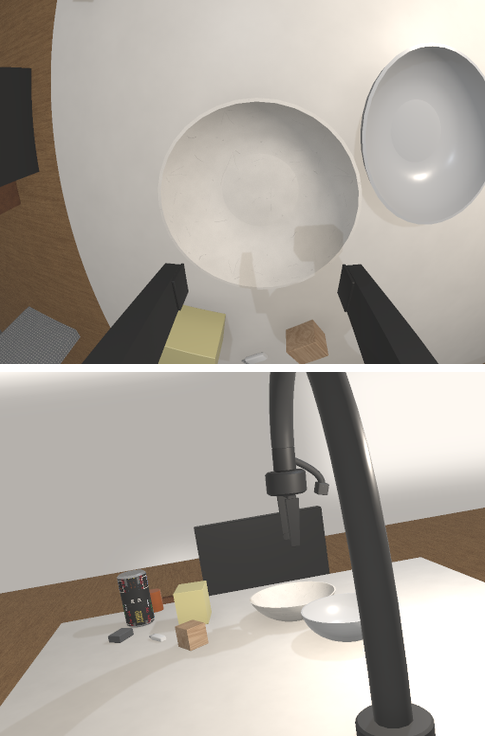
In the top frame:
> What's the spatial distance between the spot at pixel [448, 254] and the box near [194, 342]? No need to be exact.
353 millimetres
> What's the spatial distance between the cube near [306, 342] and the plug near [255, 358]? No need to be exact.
114 millimetres
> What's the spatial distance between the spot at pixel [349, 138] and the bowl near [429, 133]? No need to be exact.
95 millimetres
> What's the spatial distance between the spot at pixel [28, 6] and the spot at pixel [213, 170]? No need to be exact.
1745 millimetres
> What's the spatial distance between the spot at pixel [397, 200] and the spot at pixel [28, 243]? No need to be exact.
2096 millimetres
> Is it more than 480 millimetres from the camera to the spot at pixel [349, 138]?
no
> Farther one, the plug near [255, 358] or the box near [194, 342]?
the plug
